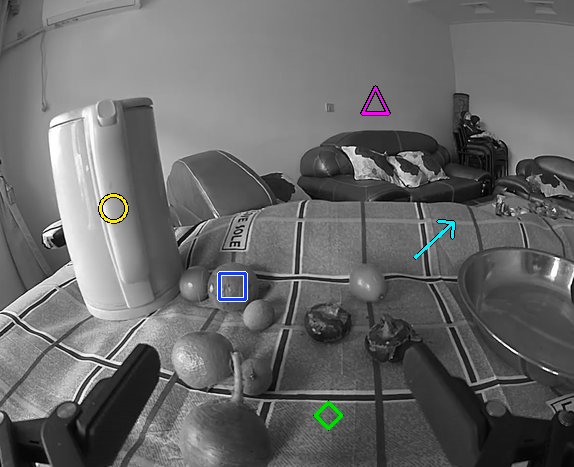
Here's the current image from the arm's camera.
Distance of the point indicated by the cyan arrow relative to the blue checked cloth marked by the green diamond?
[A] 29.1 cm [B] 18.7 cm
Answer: [A] 29.1 cm
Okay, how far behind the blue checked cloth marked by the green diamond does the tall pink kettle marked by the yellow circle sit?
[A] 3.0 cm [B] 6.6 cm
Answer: [A] 3.0 cm
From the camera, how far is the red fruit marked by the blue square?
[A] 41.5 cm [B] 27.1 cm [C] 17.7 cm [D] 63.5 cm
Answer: [B] 27.1 cm
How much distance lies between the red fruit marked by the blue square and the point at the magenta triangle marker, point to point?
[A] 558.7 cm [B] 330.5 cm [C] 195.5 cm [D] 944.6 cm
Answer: [B] 330.5 cm
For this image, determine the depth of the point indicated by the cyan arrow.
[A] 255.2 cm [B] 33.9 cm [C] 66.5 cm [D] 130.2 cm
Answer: [B] 33.9 cm
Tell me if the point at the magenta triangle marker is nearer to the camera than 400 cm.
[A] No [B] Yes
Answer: [B] Yes
